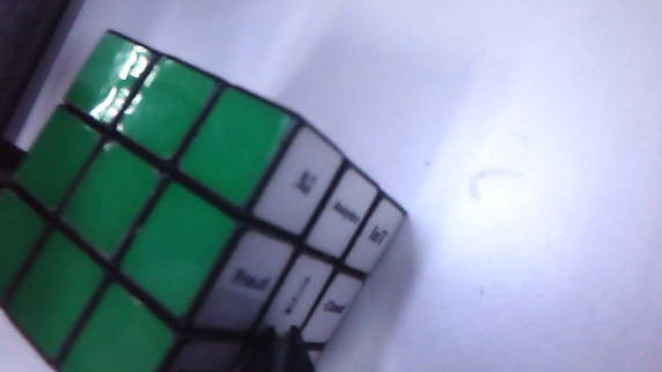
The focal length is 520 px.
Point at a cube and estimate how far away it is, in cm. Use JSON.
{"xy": [176, 220], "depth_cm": 8.2}
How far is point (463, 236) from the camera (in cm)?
12.3
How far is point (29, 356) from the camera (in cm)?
16.7
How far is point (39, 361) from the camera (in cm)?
16.4
